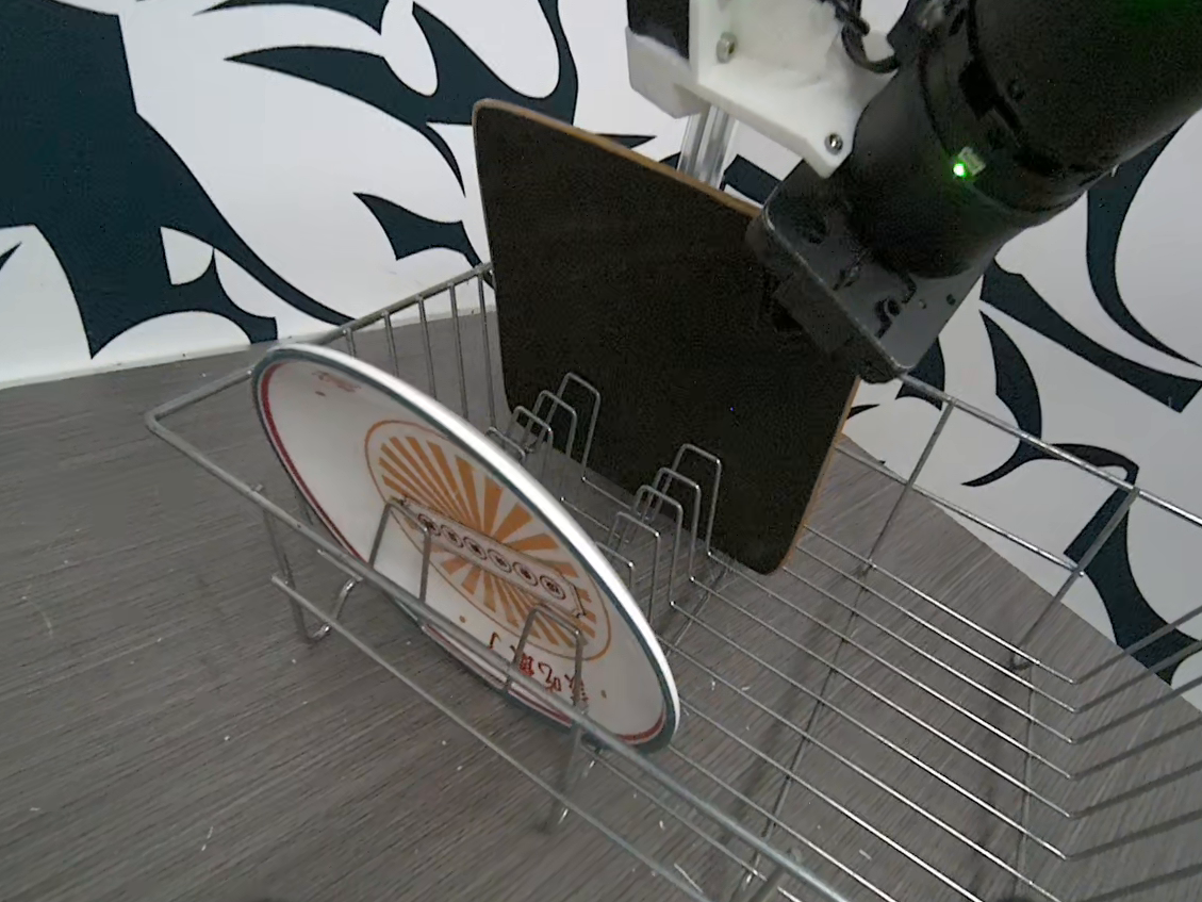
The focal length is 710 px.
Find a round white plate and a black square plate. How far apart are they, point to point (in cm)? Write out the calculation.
Round white plate: at (456, 557), depth ≈ 31.7 cm
Black square plate: at (644, 369), depth ≈ 36.4 cm
Difference across the image ≈ 12.2 cm
Depth difference = 36.4 − 31.7 = 4.7 cm
Straight-line distance = √(difference across the image² + depth difference²) = √(12.2² + 4.7²) = 13.1 cm
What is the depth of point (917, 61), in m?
0.189
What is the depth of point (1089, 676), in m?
0.477
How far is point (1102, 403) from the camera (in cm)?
53.6
